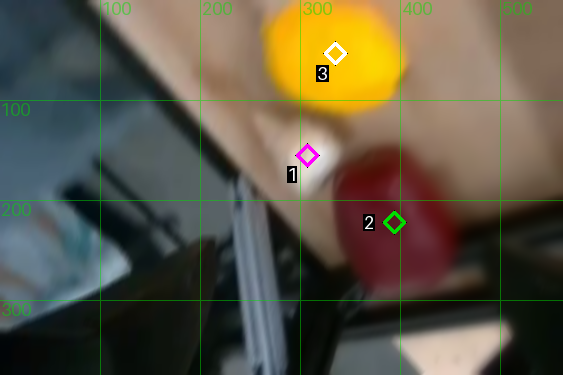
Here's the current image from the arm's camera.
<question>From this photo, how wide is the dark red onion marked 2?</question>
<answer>~69 millimeters</answer>
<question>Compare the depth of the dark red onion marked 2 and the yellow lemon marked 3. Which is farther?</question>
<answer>the dark red onion</answer>
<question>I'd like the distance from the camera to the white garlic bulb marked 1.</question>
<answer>~208 millimeters</answer>
